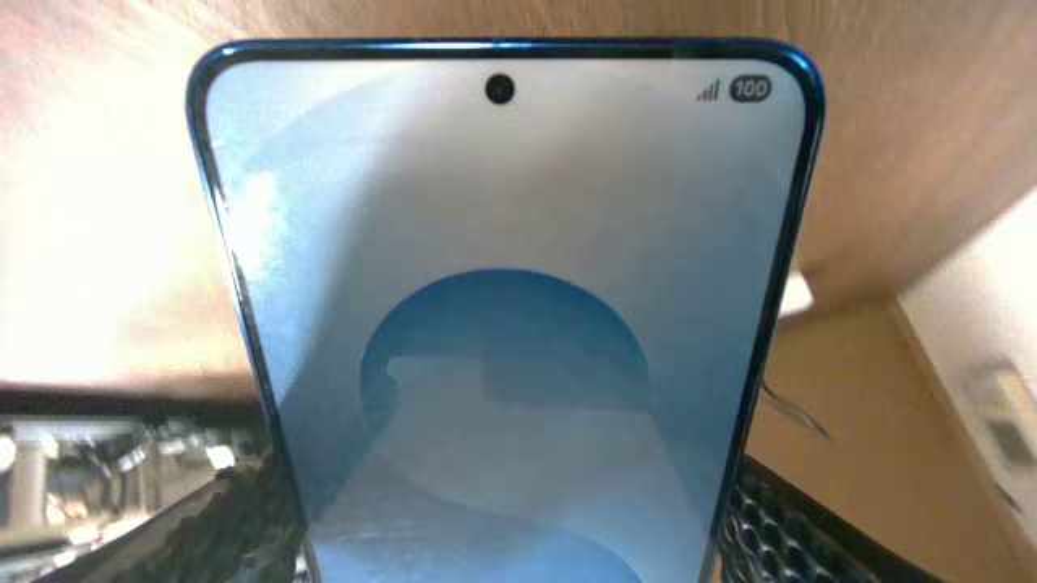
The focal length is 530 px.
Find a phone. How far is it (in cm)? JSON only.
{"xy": [506, 204], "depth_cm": 6.6}
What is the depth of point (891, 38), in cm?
21.4
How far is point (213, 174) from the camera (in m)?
0.065
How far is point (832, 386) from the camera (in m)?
0.873
